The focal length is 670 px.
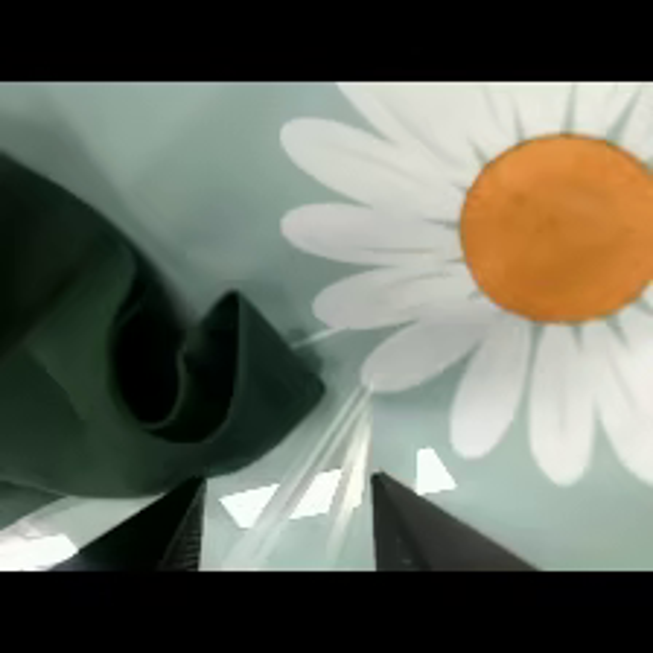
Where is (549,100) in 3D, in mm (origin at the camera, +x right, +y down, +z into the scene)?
(50, -50, 127)

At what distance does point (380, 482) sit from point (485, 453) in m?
0.030

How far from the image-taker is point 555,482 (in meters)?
0.177

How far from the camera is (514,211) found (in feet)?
0.463

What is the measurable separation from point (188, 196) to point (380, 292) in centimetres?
5.7

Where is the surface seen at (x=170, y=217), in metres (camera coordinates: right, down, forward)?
(-0.031, -0.040, 0.183)

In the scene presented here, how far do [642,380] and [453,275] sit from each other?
0.048 meters

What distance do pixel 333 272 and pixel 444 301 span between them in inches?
1.13

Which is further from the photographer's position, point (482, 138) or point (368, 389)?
point (368, 389)

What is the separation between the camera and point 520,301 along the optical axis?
15.2cm

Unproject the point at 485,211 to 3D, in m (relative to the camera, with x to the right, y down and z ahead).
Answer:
(0.043, -0.033, 0.144)

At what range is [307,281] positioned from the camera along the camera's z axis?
6.89 inches

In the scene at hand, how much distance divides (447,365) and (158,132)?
0.310 ft

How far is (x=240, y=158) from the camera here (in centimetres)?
16.3

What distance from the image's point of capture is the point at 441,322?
0.538 ft

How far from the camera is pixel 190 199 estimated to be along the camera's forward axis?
0.177 metres

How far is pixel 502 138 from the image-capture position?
5.28 inches

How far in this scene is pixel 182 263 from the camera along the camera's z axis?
19.1 centimetres

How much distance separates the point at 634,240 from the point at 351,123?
0.063 meters
